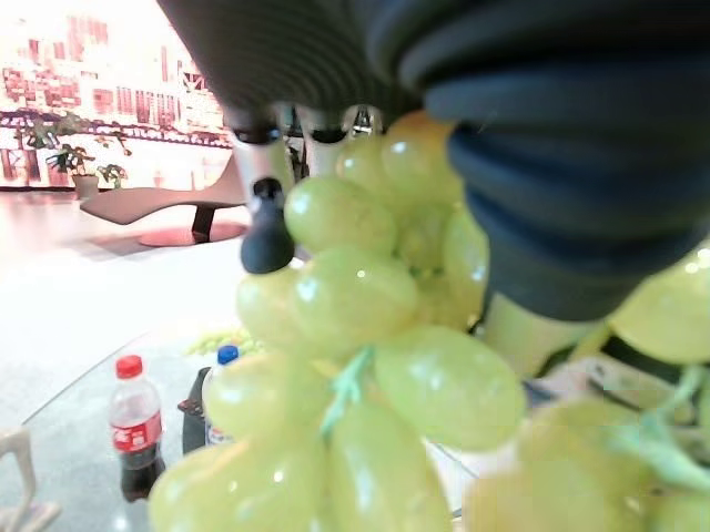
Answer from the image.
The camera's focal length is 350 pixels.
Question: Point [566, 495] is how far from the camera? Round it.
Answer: 8 cm.

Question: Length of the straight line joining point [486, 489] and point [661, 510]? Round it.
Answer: 4 cm.

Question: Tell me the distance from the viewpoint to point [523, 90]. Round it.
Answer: 5 cm.

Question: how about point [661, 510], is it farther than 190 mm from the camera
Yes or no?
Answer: No.

